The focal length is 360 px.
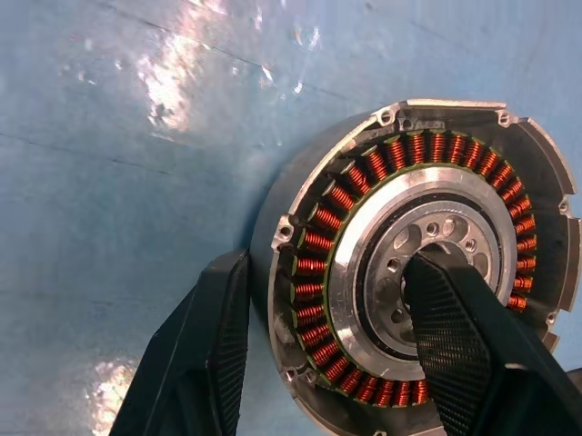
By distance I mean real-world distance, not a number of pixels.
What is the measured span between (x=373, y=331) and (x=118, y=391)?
0.076 metres

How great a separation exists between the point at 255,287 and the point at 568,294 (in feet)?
0.323

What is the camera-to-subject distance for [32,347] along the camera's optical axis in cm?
9.4

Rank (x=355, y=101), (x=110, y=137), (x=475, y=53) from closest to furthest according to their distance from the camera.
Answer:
(x=110, y=137)
(x=355, y=101)
(x=475, y=53)

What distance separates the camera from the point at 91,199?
9.6cm

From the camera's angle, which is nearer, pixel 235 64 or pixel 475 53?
pixel 235 64

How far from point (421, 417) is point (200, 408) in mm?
78

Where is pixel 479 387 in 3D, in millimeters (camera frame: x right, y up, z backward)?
(35, -30, -63)

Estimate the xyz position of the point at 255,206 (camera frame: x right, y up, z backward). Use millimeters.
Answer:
(-10, 4, -114)

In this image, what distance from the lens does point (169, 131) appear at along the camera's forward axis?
103 millimetres

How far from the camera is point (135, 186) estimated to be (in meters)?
0.100

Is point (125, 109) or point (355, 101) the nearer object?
point (125, 109)

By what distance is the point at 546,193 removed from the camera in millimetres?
113

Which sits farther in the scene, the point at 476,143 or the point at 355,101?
the point at 355,101

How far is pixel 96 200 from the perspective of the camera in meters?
0.096

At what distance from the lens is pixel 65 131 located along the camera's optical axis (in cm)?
9.2

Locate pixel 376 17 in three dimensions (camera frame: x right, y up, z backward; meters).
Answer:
(0.032, 0.073, -0.128)

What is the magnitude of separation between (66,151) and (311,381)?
3.57 inches

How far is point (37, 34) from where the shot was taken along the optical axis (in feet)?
0.288

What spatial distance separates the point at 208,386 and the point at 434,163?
7.9 cm

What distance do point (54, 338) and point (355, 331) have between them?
82 mm

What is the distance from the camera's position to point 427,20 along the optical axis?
138 millimetres

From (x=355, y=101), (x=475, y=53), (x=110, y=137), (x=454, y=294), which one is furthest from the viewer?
(x=475, y=53)
